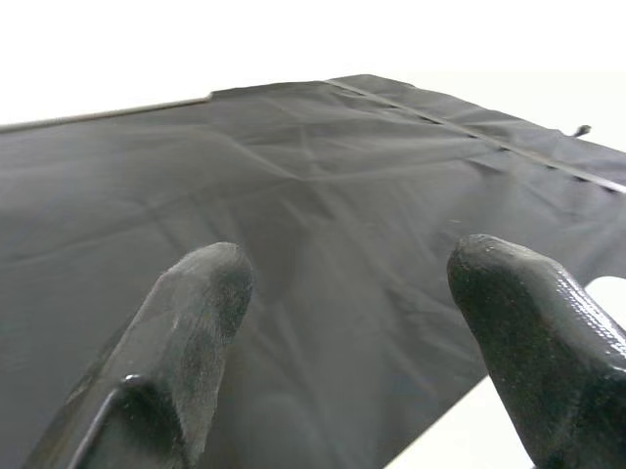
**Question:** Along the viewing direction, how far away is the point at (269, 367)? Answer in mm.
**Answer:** Seen from the camera, the point at (269, 367) lies at a depth of 171 millimeters.

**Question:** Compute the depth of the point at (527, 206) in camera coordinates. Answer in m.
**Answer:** Looking through the camera, the point at (527, 206) is about 0.336 meters away.

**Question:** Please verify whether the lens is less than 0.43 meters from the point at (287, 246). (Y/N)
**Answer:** Y

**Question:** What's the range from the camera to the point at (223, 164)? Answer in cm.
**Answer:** Seen from the camera, the point at (223, 164) lies at a depth of 34.2 centimeters.

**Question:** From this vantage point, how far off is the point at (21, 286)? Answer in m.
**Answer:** The camera is separated from the point at (21, 286) by 0.204 meters.

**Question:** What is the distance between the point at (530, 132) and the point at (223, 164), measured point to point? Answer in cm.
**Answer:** A straight line from the point at (530, 132) to the point at (223, 164) would be 37.5 centimeters long.

